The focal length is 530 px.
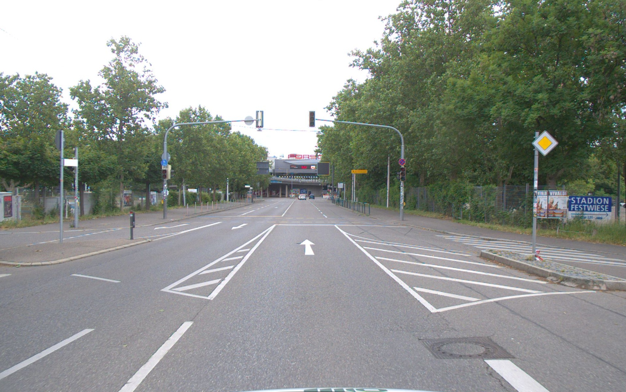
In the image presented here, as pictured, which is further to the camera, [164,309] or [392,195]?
[392,195]

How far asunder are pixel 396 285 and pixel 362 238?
10.0m

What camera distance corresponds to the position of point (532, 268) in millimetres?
11466

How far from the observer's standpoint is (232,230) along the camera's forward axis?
920 inches

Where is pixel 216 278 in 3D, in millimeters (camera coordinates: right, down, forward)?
(-1918, 1529, 9879)

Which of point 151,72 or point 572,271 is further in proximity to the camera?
point 151,72

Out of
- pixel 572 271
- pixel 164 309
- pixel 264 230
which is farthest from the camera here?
pixel 264 230

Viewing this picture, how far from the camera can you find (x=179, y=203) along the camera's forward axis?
54474 millimetres

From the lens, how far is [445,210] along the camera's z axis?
3760cm

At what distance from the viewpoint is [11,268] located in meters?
11.4

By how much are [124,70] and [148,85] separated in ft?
7.53

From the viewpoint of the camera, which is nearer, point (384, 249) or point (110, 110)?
point (384, 249)

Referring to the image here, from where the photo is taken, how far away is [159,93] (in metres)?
35.7

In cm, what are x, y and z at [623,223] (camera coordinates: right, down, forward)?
(1163, 111, 2002)

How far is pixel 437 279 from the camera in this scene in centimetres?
1003

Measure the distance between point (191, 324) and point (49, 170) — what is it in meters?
21.5

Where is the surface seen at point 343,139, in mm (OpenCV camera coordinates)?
(3331, -6703, 69695)

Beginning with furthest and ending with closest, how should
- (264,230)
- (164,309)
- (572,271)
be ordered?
(264,230), (572,271), (164,309)

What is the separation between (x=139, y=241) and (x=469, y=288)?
11628mm

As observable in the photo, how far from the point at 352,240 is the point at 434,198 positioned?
23580 millimetres

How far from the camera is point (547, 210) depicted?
2384cm

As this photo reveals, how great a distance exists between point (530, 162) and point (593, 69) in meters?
5.74

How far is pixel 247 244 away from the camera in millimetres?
16741
